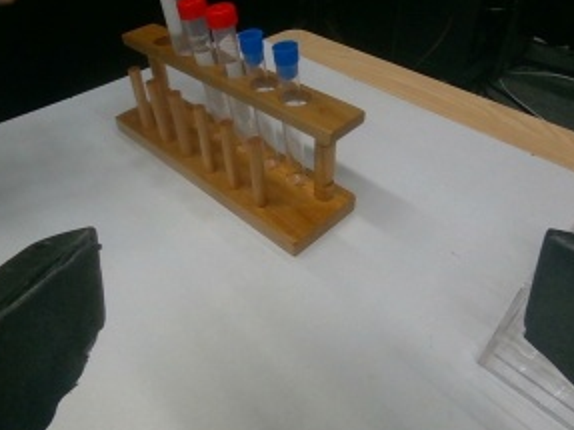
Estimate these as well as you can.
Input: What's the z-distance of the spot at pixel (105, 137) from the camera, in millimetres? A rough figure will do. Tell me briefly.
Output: It's 421 mm away.
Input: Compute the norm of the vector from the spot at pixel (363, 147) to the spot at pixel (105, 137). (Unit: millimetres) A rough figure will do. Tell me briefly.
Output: About 249 mm apart.
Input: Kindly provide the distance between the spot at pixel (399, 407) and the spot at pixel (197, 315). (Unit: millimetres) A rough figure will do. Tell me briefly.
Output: The distance is about 128 mm.
